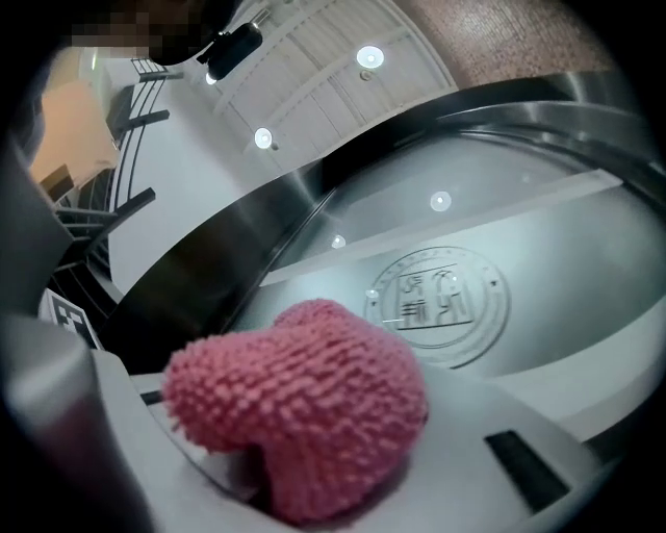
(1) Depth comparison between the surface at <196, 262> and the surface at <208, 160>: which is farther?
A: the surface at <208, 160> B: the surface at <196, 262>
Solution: A
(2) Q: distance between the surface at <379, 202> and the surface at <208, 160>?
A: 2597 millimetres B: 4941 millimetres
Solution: B
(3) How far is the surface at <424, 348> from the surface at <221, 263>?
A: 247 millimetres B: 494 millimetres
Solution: B
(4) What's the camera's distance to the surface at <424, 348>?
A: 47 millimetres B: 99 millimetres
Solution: B
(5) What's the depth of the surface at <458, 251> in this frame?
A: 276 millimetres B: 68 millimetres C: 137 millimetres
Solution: C
